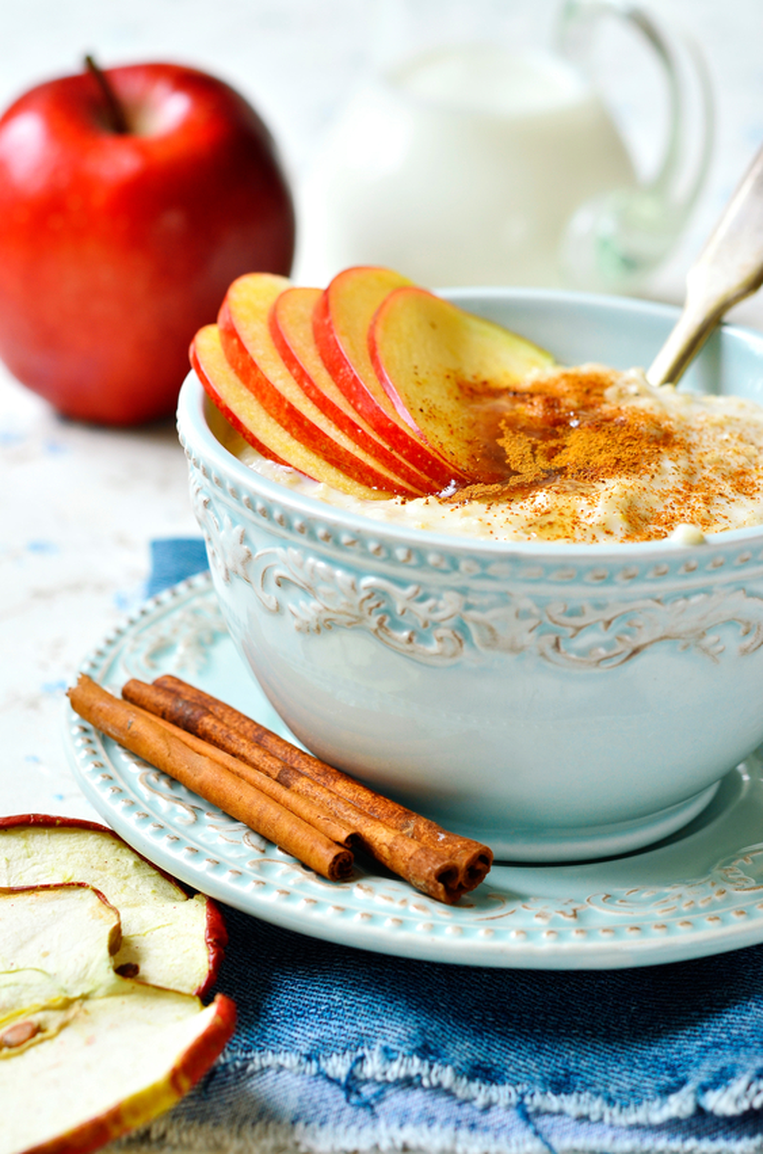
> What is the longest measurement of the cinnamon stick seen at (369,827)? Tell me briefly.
About 2.7 in.
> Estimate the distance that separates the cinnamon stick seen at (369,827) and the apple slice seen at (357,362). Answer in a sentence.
I'd say 3.6 in.
